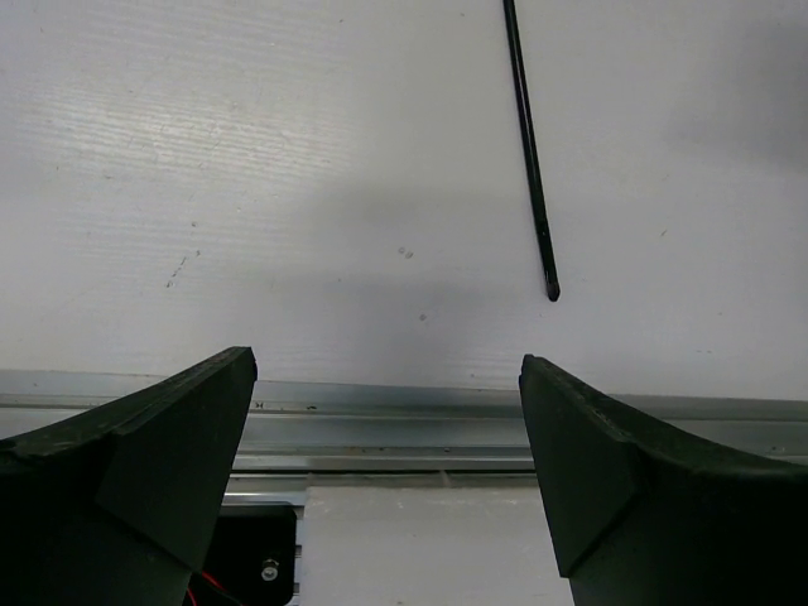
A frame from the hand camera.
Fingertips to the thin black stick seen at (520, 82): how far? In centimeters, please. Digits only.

20.0

